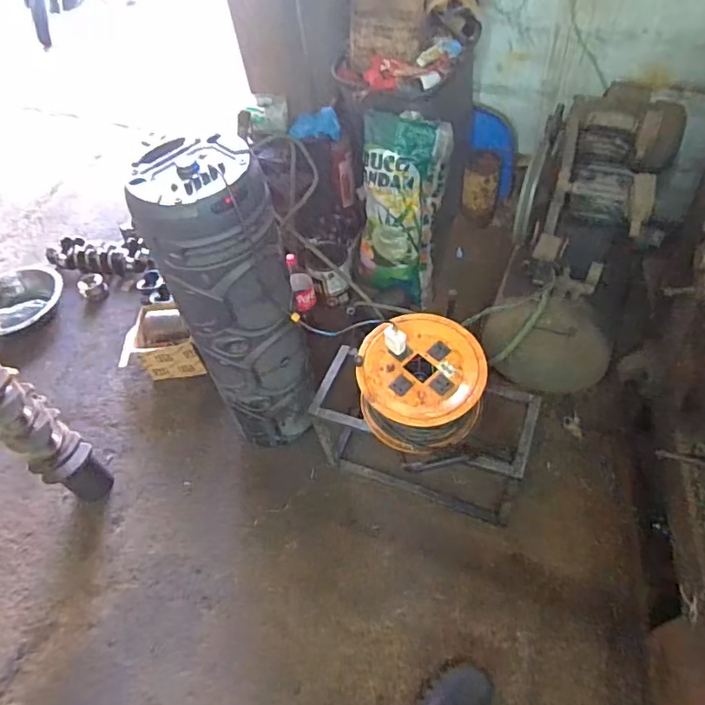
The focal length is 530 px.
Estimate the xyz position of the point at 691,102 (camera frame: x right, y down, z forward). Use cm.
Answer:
(108.5, -80.1, 169.9)

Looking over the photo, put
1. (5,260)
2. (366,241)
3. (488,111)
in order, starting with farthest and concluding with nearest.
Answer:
(5,260) → (488,111) → (366,241)

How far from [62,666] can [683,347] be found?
1639 millimetres

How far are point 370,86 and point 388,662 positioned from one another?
5.284 feet

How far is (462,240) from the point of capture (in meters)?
2.056

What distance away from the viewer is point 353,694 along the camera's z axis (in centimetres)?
126.1

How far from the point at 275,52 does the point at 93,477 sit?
148.8 centimetres

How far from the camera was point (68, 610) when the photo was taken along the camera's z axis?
140.9cm

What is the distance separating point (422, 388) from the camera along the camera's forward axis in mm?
1152

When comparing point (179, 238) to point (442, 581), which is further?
point (442, 581)

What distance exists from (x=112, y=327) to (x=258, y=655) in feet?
4.186

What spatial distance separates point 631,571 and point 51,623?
1500 mm

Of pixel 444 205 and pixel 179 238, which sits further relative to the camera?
pixel 444 205

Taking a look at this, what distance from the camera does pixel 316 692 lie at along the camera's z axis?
4.154 ft

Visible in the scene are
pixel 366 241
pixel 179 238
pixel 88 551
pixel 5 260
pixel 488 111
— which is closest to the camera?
pixel 179 238

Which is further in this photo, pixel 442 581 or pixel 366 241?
pixel 366 241

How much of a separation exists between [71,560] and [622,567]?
147.2cm

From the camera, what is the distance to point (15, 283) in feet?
6.913

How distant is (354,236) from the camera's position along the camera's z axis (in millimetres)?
1977

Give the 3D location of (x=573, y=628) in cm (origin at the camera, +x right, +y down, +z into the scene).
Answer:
(54.8, 68.4, 131.7)

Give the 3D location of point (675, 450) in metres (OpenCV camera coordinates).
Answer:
(0.704, 0.213, 1.159)

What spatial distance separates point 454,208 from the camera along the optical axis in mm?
2033

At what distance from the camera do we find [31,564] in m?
1.472
